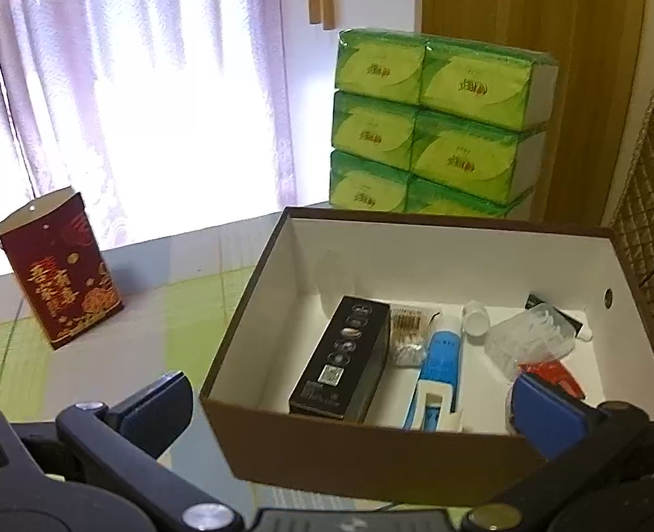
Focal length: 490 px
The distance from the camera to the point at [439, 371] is 44.0 cm.
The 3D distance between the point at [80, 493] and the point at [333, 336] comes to 34.7 cm.
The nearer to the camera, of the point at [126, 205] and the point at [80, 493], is the point at [80, 493].
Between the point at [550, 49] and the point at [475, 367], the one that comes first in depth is the point at [475, 367].
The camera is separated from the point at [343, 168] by 65.7 cm.
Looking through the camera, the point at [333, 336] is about 40.5 cm away.
